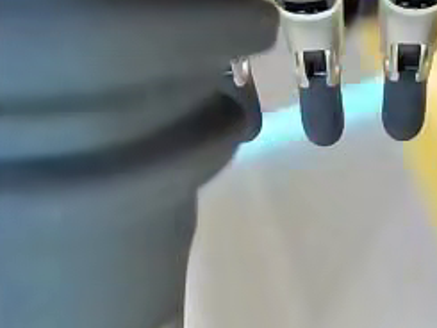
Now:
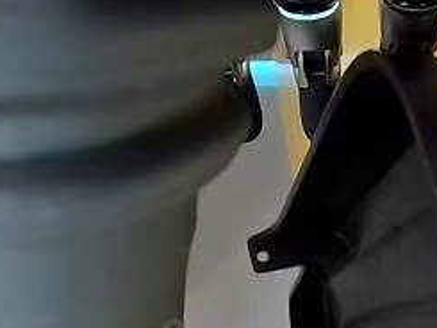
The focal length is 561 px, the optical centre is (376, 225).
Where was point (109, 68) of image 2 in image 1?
on the gripper
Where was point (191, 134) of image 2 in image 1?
on the gripper
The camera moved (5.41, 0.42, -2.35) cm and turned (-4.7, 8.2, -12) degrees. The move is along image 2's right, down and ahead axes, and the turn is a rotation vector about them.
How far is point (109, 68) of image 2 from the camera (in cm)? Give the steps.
Match in image 1: it moves with the camera, so can't triangulate
Depth ≈ 5.1 cm
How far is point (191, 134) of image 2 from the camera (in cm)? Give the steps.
Match in image 1: it moves with the camera, so can't triangulate
Depth ≈ 6.2 cm
